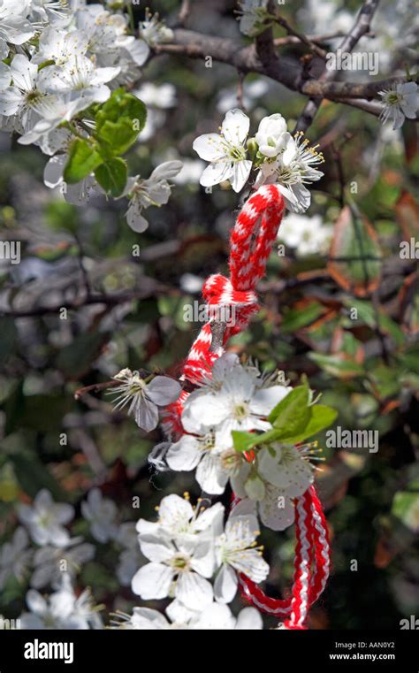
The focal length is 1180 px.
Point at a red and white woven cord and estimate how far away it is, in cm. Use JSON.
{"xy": [201, 365], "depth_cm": 36.7}
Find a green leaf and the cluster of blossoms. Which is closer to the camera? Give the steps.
Green leaf: at (354, 255), depth ≈ 58.6 cm
Cluster of blossoms: at (218, 449), depth ≈ 34.5 cm
Depths: 34.5 < 58.6
Answer: cluster of blossoms
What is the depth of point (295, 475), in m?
0.346
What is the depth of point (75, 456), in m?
0.685
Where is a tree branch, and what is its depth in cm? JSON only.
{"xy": [277, 67], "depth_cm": 46.3}
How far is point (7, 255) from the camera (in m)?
0.623
